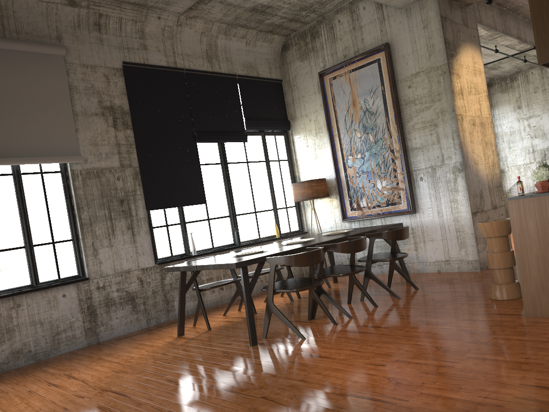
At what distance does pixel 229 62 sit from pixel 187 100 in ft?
4.61

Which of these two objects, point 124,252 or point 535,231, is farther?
point 124,252

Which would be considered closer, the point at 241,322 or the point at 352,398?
the point at 352,398

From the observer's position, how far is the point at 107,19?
774 centimetres

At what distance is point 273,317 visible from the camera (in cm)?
694

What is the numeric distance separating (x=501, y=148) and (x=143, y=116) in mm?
14788

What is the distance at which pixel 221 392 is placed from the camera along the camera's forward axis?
4208mm

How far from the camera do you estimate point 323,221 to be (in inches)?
403

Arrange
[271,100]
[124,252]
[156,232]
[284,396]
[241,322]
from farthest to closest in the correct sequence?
[271,100] > [156,232] > [124,252] > [241,322] > [284,396]

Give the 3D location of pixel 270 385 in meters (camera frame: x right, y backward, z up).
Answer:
(-0.04, -4.18, -1.44)

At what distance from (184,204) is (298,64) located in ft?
13.5

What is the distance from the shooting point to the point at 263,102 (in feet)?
33.1

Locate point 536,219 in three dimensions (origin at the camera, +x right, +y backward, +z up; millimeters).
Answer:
(2642, -4793, 17)

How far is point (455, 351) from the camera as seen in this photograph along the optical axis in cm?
429

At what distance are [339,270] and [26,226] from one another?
14.6 ft

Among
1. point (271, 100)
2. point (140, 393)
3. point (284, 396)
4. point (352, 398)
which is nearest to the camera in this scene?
point (352, 398)

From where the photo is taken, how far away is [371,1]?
8.75 m

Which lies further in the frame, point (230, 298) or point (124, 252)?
point (230, 298)

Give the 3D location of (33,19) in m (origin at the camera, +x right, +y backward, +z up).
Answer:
(-3.55, -6.99, 2.97)

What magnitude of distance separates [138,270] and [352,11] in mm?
6206

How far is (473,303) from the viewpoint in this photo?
5863 millimetres

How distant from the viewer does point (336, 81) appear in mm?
9466

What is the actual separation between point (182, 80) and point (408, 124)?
13.8 feet
